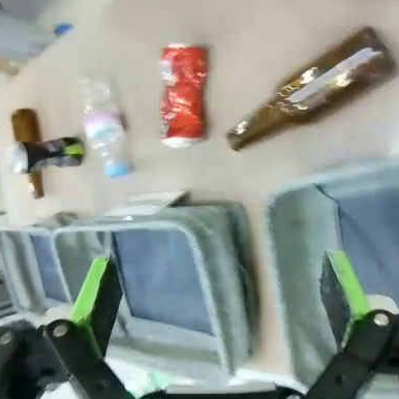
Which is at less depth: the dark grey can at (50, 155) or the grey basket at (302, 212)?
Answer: the grey basket
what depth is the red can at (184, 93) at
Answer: 45.0cm
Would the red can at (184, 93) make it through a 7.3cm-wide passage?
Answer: yep
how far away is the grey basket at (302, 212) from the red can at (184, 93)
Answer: 20.0cm
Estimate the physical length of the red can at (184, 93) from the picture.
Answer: 12.4cm
